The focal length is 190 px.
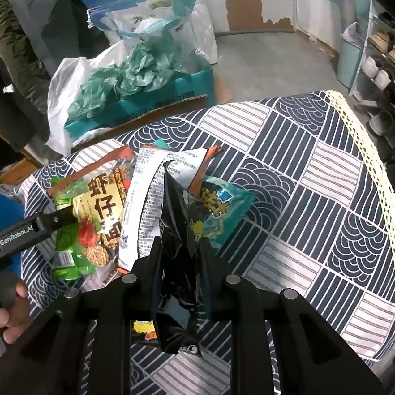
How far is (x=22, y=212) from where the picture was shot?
261mm

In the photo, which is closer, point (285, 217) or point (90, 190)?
point (90, 190)

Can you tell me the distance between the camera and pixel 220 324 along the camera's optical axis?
169mm

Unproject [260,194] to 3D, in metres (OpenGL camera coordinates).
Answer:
(0.073, 0.003, -0.213)

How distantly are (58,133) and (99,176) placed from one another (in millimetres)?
312

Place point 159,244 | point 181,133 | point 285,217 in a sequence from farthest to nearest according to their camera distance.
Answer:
point 181,133 > point 285,217 > point 159,244

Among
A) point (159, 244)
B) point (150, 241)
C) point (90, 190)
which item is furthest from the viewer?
point (90, 190)

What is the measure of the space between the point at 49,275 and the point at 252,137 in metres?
0.353

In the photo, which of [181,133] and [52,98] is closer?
[181,133]

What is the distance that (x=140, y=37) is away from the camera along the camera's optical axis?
22.3 cm

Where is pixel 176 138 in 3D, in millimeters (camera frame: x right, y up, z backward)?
(-27, 78, -243)

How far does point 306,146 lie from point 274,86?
757mm

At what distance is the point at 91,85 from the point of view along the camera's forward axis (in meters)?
0.248

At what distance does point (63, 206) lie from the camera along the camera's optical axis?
164 mm

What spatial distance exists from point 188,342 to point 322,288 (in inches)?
5.93

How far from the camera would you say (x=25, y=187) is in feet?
0.930

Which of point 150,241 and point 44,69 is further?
point 44,69

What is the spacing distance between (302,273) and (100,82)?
40.5 centimetres

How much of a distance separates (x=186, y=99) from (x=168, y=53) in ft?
0.373

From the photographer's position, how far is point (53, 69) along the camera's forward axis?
0.904 ft

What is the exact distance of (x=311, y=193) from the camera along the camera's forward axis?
0.648 feet

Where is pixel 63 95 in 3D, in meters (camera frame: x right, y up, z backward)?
(-0.306, 0.239, -0.316)

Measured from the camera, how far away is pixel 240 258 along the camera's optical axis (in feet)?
0.637
